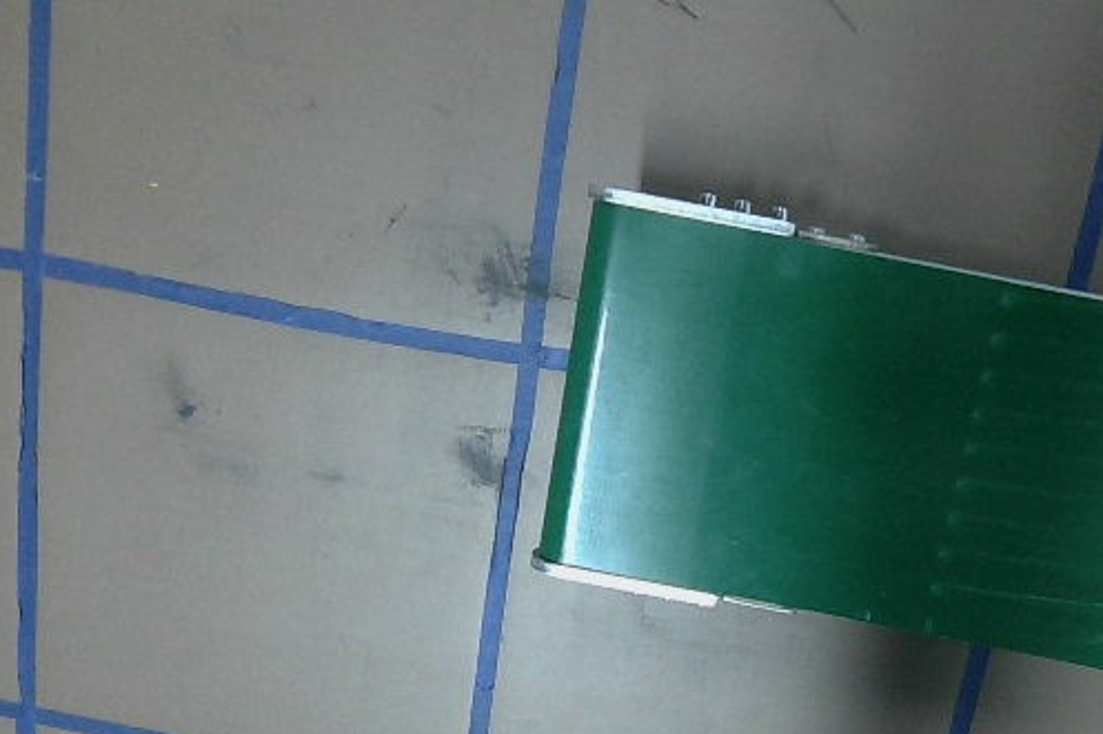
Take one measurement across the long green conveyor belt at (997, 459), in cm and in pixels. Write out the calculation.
True size ~ 14.5 cm
Opposite edges: (964, 640), (1030, 284)
Apparent size = sqrt((1030 - 964)**2 + (640 - 284)**2) = 362 px
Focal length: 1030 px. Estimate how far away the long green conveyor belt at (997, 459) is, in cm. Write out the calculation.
Depth = focal length * true size / apparent size = 1030 * 14.5 / 362 = 41.3 cm
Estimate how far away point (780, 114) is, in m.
0.452
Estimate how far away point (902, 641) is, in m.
0.505
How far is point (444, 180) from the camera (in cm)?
46.7
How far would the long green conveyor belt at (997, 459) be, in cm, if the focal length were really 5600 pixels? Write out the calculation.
Depth = focal length * true size / apparent size = 5600 * 14.5 / 362 = 224.3 cm
